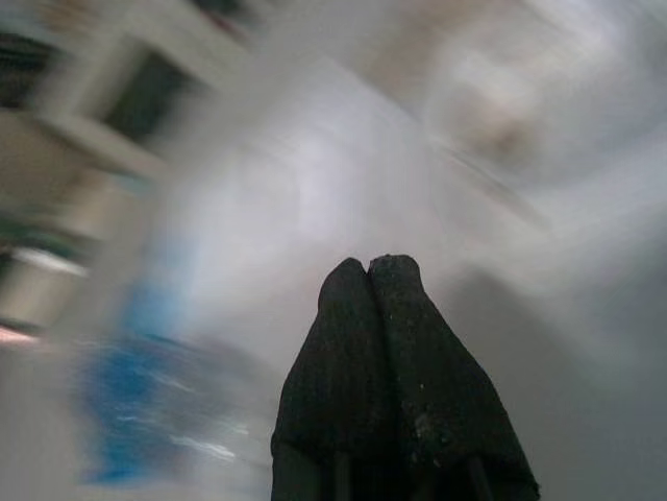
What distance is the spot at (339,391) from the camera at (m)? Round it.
The depth is 0.06 meters.
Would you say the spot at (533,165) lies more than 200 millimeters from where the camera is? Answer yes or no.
No.
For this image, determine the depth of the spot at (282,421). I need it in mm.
The spot at (282,421) sits about 61 millimeters away.
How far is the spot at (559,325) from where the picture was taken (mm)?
About 113 millimeters.
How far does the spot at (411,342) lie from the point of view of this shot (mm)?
It's 66 millimeters away.
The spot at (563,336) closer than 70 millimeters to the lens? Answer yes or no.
No.
